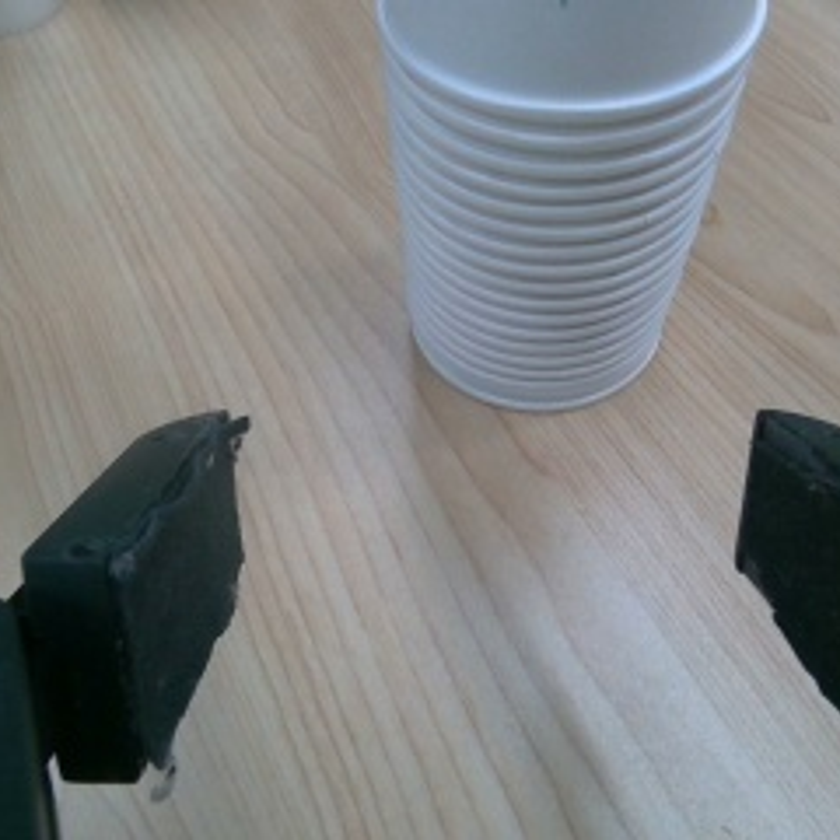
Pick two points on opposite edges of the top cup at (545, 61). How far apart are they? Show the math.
Physical size ≈ 5.8 cm
Opposite edges: (404, 61), (743, 61)
Size in pixels = 743 − 404 = 339 px
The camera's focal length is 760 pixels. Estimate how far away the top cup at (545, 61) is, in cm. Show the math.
Depth = focal length × physical size ÷ size in pixels = 760 × 5.8 ÷ 339 = 13.0 cm
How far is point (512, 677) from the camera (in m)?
0.170
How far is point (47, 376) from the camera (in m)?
0.221
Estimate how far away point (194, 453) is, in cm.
8.8
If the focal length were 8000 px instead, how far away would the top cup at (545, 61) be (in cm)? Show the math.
Depth = focal length × physical size ÷ size in pixels = 8000 × 5.8 ÷ 339 = 136.9 cm
